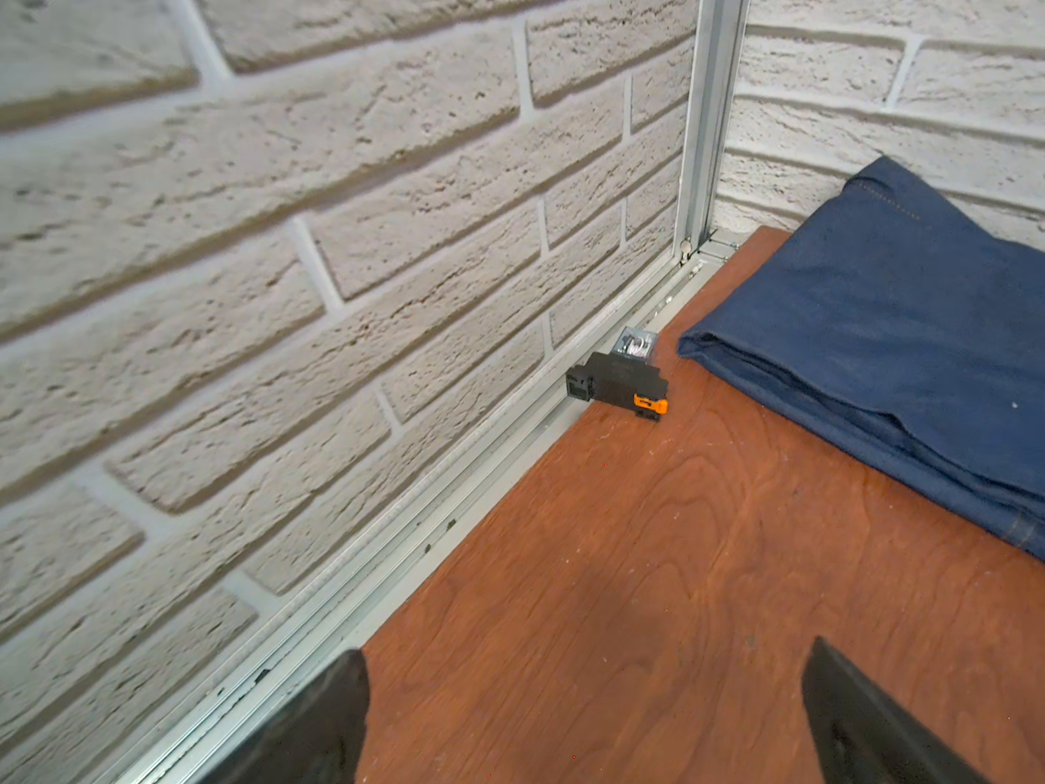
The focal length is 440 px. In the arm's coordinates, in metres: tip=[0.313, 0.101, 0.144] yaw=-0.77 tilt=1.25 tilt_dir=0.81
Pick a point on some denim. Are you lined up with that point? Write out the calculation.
Denim: at (1029, 384)
Spot straight below the gripper: (592, 778)
Error right in the image ≈ 0.300 m
Error up in the image ≈ 0.189 m
Image right, in the arm's axes = (cos(yaw), sin(yaw)) = (cos(-0.77), sin(-0.77)) = (0.718, -0.696)
Image up, in the arm's axes = (-sin(yaw), cos(yaw)) = (0.696, 0.718)
Move = error right × image right + error up × image up = 0.300 × (0.718, -0.696) + 0.189 × (0.696, 0.718) = (0.347, -0.073) m
Target = tip + move = (0.313, 0.101) + (0.347, -0.073) = (0.660, 0.028) m
Length of the move = √(0.347² + (-0.073)²) = 0.355 m
Lined up (within 0.02 m)? 0.355 ≥ 0.02, so no
